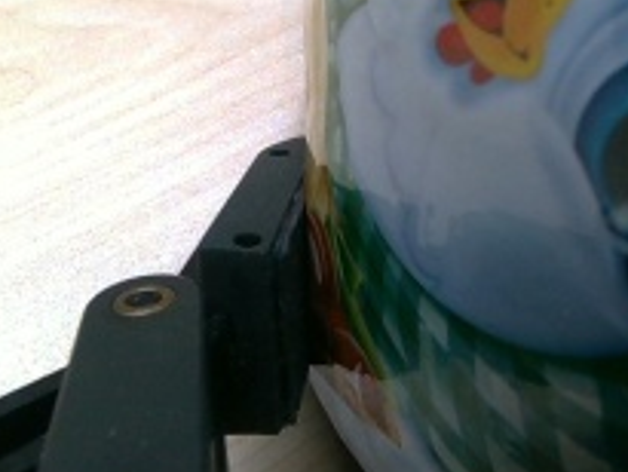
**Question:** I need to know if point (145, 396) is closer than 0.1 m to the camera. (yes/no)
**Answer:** yes

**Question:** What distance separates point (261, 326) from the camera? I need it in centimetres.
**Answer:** 8.7

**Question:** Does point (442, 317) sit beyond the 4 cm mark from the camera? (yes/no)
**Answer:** yes

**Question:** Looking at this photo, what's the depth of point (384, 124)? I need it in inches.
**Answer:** 2.8

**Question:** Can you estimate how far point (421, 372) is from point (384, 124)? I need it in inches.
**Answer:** 1.1

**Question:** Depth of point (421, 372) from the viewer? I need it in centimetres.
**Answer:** 7.4

